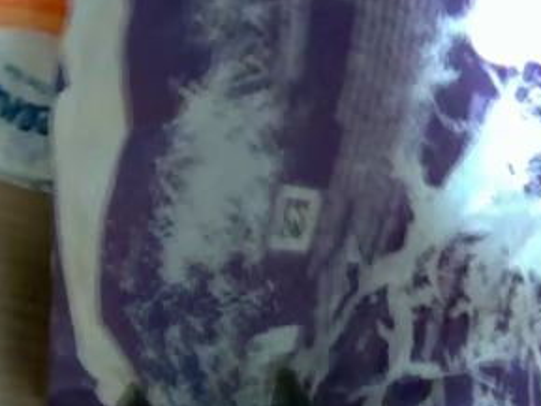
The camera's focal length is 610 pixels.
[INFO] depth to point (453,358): 9.9cm
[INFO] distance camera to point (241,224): 7.6cm
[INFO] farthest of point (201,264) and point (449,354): point (449,354)
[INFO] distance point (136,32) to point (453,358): 6.8cm
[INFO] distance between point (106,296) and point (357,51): 4.6cm
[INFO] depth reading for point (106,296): 7.7cm
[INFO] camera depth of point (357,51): 8.4cm
